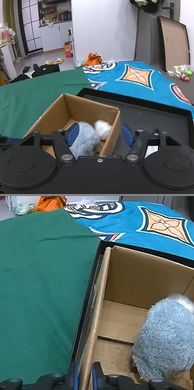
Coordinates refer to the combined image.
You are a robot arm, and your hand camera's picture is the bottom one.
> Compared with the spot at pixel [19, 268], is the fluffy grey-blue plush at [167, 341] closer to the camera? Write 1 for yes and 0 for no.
1
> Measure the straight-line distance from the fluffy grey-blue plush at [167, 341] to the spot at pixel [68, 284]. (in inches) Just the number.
8
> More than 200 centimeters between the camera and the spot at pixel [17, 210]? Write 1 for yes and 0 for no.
0
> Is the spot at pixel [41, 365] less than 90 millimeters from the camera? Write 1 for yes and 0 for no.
0
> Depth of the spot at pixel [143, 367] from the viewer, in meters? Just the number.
0.20
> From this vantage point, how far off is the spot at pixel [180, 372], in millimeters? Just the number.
185
